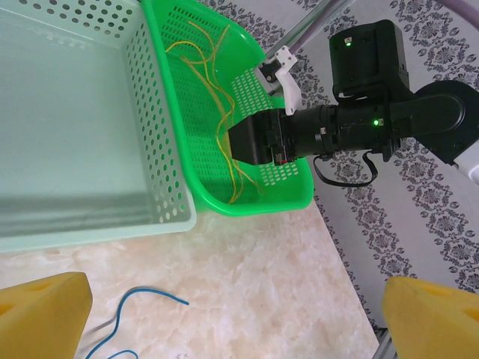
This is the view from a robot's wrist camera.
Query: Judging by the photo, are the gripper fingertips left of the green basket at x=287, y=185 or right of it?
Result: left
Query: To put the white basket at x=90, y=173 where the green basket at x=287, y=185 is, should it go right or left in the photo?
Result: right
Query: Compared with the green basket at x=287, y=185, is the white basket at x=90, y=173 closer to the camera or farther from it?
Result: closer
